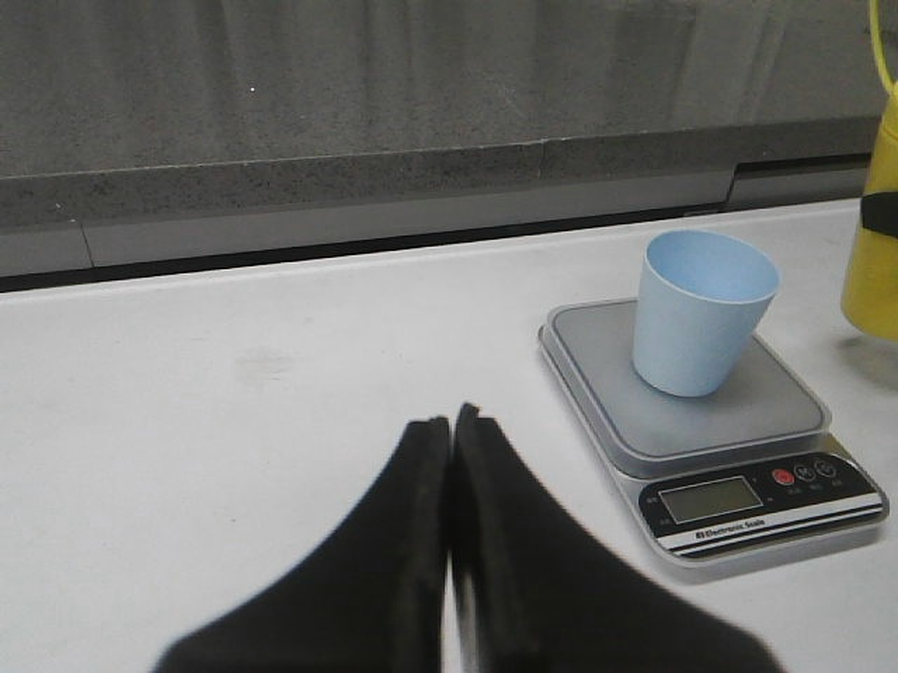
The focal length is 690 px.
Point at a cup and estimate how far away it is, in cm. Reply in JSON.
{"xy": [709, 283], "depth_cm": 42.8}
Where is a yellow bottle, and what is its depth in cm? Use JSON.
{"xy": [872, 279], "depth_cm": 45.5}
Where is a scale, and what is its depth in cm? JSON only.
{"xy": [731, 473], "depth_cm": 40.0}
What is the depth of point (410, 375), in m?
0.479
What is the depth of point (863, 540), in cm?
38.8
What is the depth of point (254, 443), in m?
0.424
